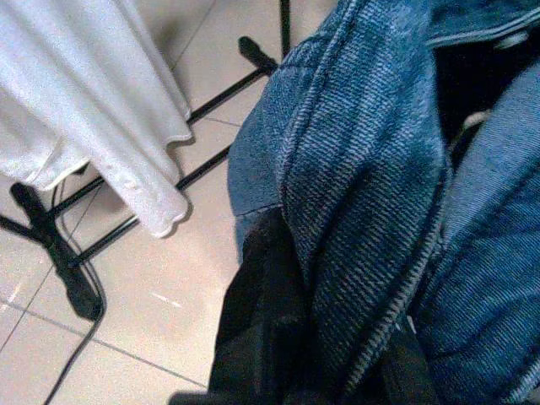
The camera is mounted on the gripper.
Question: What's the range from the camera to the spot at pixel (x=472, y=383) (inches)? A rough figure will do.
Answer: 3 inches

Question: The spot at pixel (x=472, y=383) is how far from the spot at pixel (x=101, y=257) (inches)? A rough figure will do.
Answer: 30 inches

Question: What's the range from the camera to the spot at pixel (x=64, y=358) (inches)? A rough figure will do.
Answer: 25 inches

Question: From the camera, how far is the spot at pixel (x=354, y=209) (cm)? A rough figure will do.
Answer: 6 centimetres

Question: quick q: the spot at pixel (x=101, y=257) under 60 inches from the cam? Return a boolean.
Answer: true

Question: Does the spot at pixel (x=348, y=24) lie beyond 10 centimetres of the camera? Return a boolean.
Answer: false

